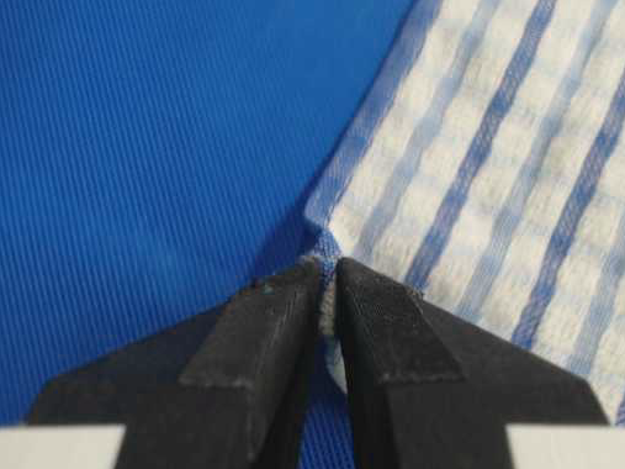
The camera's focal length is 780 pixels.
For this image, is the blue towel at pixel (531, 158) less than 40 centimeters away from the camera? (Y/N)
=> Y
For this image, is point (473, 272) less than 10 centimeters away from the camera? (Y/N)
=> N
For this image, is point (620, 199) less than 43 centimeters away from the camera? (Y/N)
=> Y
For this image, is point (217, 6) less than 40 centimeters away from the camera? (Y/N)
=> Y
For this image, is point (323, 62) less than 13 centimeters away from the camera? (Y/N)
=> N
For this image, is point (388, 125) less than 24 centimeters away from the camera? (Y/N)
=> Y
